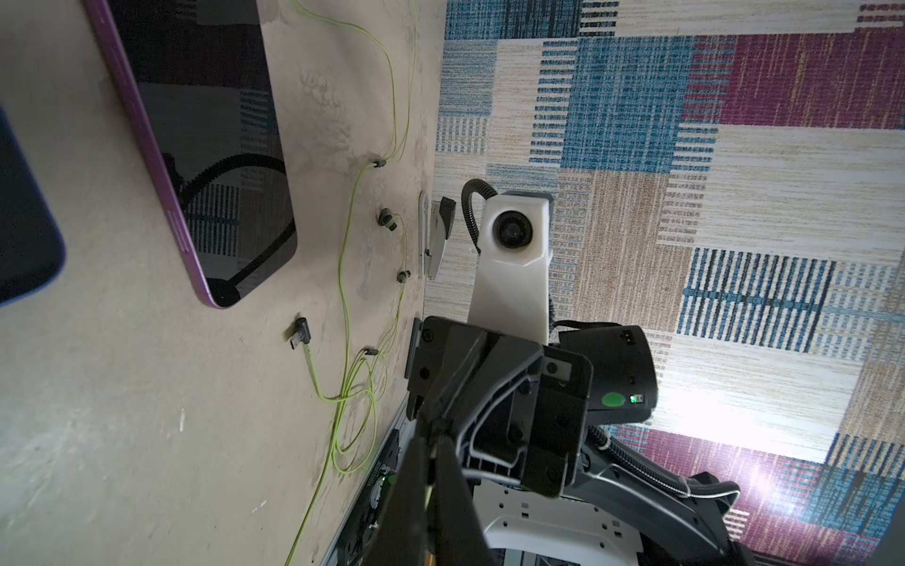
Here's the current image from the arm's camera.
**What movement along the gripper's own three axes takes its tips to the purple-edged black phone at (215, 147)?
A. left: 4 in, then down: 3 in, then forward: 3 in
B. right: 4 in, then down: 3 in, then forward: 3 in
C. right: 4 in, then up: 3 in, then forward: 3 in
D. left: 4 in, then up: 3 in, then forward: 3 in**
D. left: 4 in, then up: 3 in, then forward: 3 in

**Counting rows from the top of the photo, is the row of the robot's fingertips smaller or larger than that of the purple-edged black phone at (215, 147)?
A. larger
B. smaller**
A. larger

